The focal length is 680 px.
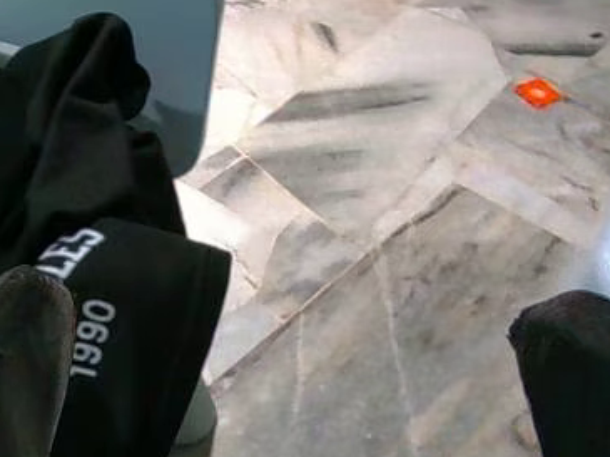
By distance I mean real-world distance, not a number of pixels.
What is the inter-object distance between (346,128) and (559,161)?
1.272 feet

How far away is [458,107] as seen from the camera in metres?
1.382

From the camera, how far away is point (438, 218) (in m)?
1.180

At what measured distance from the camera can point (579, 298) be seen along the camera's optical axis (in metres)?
0.098

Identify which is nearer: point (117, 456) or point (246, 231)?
point (117, 456)

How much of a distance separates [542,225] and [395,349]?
1.219 ft

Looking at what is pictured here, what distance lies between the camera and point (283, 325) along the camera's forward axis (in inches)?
39.75

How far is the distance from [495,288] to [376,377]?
0.258m

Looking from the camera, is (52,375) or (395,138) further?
(395,138)

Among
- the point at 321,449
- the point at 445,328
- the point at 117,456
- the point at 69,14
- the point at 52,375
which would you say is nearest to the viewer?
the point at 52,375

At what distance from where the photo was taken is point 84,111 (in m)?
0.384

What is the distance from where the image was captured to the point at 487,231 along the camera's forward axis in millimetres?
1171

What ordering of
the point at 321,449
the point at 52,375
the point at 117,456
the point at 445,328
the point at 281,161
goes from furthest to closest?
the point at 281,161
the point at 445,328
the point at 321,449
the point at 117,456
the point at 52,375

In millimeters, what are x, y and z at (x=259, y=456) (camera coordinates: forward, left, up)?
(872, 60, -299)

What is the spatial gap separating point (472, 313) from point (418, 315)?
0.082m

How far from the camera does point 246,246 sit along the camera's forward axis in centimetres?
110.4

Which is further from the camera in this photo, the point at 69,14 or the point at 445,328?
the point at 445,328

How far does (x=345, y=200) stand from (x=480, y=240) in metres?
0.233

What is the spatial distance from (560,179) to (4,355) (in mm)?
1295

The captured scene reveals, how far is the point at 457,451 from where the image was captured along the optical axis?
901mm

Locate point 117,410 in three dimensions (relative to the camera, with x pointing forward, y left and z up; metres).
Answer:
(0.313, 0.090, -0.087)

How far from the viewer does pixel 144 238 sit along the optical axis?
0.349 metres

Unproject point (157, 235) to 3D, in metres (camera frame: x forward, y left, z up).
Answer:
(0.356, 0.078, -0.004)
